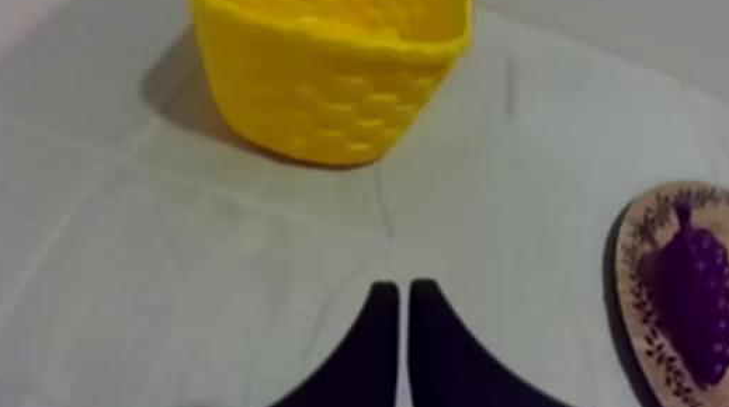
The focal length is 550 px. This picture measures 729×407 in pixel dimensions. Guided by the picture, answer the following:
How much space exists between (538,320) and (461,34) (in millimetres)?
194

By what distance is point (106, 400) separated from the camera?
0.246 meters

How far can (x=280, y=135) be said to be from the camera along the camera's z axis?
1.212 ft

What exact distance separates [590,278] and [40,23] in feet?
1.852

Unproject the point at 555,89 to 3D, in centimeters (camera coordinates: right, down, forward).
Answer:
(20.2, -12.2, 54.3)

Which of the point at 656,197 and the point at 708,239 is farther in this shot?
the point at 656,197

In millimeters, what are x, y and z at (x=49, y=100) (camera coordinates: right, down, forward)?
(-263, -85, 392)

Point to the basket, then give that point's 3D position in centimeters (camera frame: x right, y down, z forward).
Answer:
(330,52), at (-2.0, -8.8, 30.9)

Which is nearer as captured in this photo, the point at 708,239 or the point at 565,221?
the point at 708,239

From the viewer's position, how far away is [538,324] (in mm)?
335

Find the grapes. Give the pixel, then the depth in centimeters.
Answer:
(697,292), 31.5 centimeters

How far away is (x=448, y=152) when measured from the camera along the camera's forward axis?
0.437m

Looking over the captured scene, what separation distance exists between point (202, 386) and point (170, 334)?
0.037m

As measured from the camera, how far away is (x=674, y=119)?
56.2 cm

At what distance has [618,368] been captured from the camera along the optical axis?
31.9 centimetres

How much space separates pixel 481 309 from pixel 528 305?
36 mm

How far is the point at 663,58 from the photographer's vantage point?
0.621m

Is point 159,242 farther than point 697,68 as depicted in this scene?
No

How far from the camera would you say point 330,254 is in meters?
0.343
